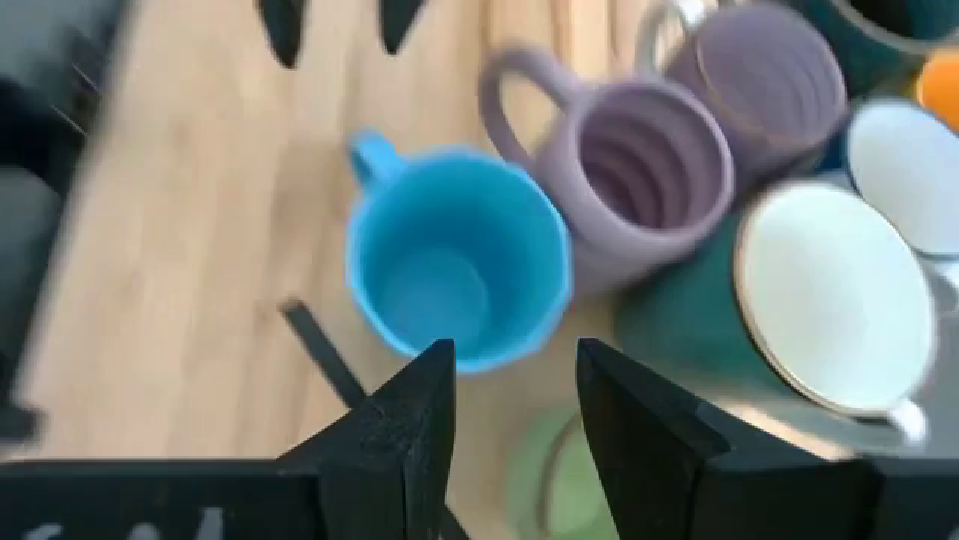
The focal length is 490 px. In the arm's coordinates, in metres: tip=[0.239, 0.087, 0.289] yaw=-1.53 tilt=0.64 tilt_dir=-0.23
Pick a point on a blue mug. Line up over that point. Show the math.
Blue mug: pixel (468, 294)
Going straight down, the gripper lands at: (415, 385)
Offset right in the picture ~ 0.017 m
Offset up in the picture ~ 0.047 m
Picture right, in the arm's axes = (cos(yaw), sin(yaw)) = (cos(-1.53), sin(-1.53)) = (0.041, -0.999)
Picture up, in the arm's axes = (-sin(yaw), cos(yaw)) = (0.999, 0.041)
Move = offset right * picture right + offset up * picture up = 0.017 * (0.041, -0.999) + 0.047 * (0.999, 0.041) = (0.048, -0.015) m
New position = tip + move = (0.239, 0.087) + (0.048, -0.015) = (0.287, 0.072) m
Length of the move = sqrt(0.048**2 + (-0.015)**2) = 0.050 m
Lined up to begin with (within 0.02 m)? 0.050 >= 0.02, so no
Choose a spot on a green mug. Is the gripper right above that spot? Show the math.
Green mug: pixel (797, 299)
Going straight down, the gripper lands at: (415, 385)
Offset right in the picture ~ 0.125 m
Offset up in the picture ~ 0.027 m
Picture right, in the arm's axes = (cos(yaw), sin(yaw)) = (cos(-1.53), sin(-1.53)) = (0.041, -0.999)
Picture up, in the arm's axes = (-sin(yaw), cos(yaw)) = (0.999, 0.041)
Move = offset right * picture right + offset up * picture up = 0.125 * (0.041, -0.999) + 0.027 * (0.999, 0.041) = (0.032, -0.124) m
New position = tip + move = (0.239, 0.087) + (0.032, -0.124) = (0.271, -0.037) m
Length of the move = sqrt(0.032**2 + (-0.124)**2) = 0.128 m
Lined up (within 0.02 m)? 0.128 >= 0.02, so no
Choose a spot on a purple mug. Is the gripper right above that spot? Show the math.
Purple mug: pixel (640, 122)
Going straight down, the gripper lands at: (415, 385)
Offset right in the picture ~ 0.092 m
Offset up in the picture ~ 0.125 m
Picture right, in the arm's axes = (cos(yaw), sin(yaw)) = (cos(-1.53), sin(-1.53)) = (0.041, -0.999)
Picture up, in the arm's axes = (-sin(yaw), cos(yaw)) = (0.999, 0.041)
Move = offset right * picture right + offset up * picture up = 0.092 * (0.041, -0.999) + 0.125 * (0.999, 0.041) = (0.129, -0.087) m
New position = tip + move = (0.239, 0.087) + (0.129, -0.087) = (0.368, 0.000) m
Length of the move = sqrt(0.129**2 + (-0.087)**2) = 0.156 m
Lined up (within 0.02 m)? 0.156 >= 0.02, so no
